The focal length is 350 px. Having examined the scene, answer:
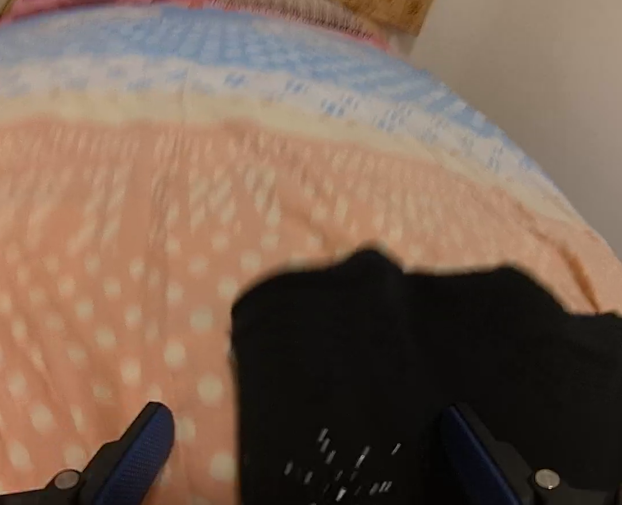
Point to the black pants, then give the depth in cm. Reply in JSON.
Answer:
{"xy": [395, 410], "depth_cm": 10.7}

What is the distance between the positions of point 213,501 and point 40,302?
115 millimetres

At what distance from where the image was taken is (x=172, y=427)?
0.101 meters

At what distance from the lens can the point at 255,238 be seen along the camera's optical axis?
0.609 feet

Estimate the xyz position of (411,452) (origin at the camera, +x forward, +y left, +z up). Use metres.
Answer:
(0.097, -0.033, -0.063)

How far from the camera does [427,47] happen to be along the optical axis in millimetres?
1654

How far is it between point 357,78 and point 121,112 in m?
0.437

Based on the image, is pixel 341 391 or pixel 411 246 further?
pixel 411 246

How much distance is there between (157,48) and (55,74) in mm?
179

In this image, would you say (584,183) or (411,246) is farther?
(584,183)

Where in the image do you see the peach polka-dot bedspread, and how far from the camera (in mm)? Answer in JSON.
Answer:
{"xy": [46, 273], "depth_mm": 136}

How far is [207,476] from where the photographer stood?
0.099 metres

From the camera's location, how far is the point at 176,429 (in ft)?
0.350

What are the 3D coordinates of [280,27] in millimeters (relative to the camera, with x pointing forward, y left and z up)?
(827, 77, 630)

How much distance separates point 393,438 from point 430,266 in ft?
0.412

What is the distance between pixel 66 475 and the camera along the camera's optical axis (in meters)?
0.058

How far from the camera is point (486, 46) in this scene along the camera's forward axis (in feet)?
5.182

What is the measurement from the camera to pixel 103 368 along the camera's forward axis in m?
0.115
